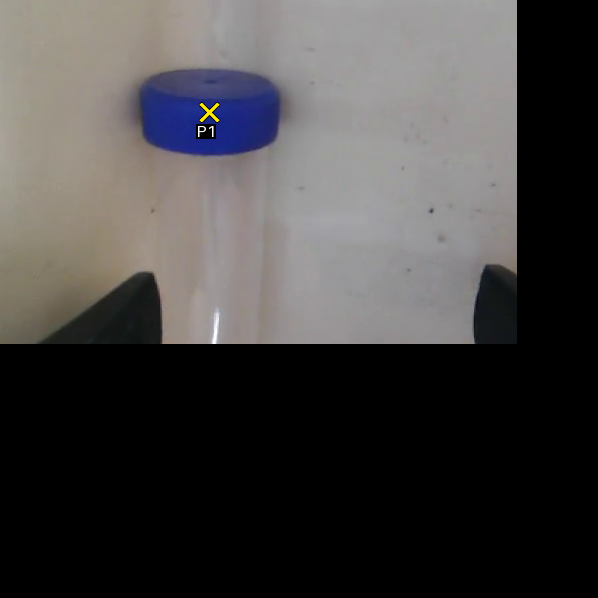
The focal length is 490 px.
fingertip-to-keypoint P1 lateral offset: left: 24 mm
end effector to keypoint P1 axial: 8 mm
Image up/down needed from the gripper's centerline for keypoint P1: up
